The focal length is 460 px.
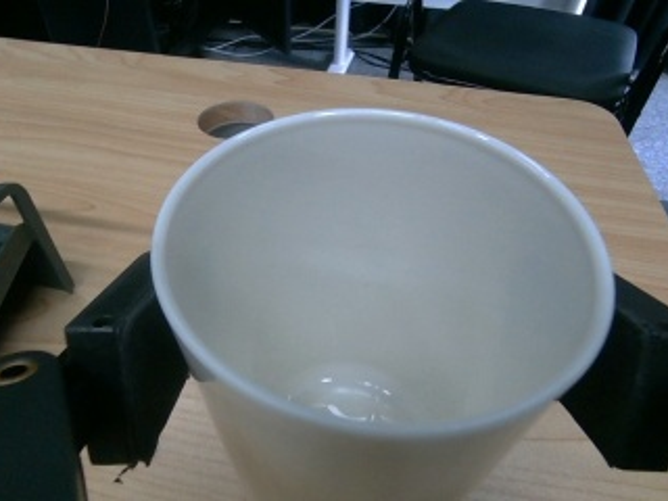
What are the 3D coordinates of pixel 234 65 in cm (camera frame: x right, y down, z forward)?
(-7.9, -14.7, 35.6)

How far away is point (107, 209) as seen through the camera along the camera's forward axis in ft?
0.75

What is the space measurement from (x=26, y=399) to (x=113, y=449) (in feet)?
0.06

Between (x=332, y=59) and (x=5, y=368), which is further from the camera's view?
(x=332, y=59)

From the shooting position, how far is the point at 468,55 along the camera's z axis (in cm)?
80.4

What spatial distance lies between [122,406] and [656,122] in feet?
6.56

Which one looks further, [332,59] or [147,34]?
[332,59]

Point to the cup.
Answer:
(372,314)

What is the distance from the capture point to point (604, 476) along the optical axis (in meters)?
0.15

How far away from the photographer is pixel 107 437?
6.8 centimetres

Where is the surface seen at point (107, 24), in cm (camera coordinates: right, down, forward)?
(-67.0, -67.0, 130.1)

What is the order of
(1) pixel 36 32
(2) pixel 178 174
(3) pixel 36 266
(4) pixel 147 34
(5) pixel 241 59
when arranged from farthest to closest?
(5) pixel 241 59
(4) pixel 147 34
(1) pixel 36 32
(2) pixel 178 174
(3) pixel 36 266

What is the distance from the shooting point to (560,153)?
283 mm

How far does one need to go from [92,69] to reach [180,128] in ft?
0.41

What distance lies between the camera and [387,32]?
6.213 ft

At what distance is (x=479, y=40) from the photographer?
0.85 metres

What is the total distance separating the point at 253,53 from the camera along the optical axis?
6.019 ft
